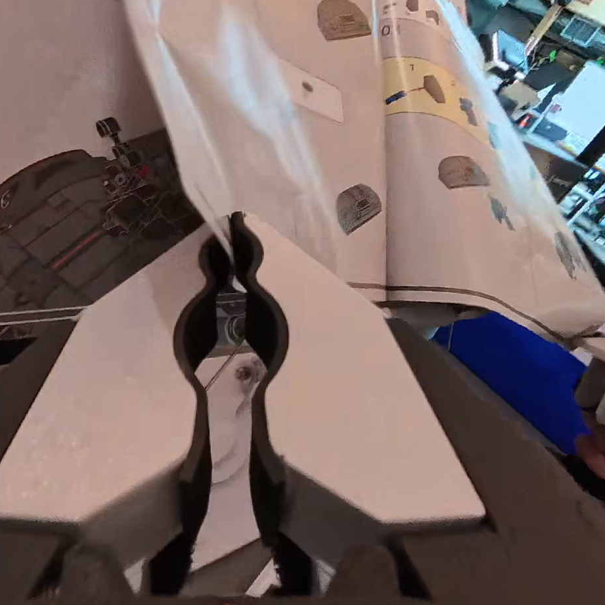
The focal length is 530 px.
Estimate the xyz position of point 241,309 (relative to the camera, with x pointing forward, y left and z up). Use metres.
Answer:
(0.207, 0.025, -0.002)

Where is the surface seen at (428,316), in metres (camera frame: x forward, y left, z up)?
(0.329, -0.073, -0.006)

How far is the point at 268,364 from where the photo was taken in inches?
4.26

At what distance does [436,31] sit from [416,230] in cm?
12.3

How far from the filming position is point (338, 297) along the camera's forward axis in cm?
10.3

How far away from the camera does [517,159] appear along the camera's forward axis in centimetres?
35.7

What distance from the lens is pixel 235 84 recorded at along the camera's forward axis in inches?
7.36

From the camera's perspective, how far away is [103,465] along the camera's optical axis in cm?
6.8

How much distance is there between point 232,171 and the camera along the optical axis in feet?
0.474

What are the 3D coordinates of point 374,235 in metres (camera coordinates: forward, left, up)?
(0.272, -0.034, 0.035)

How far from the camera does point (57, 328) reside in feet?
0.291

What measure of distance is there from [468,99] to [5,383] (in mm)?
312

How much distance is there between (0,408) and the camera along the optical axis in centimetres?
7.4

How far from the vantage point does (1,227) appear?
0.151 meters
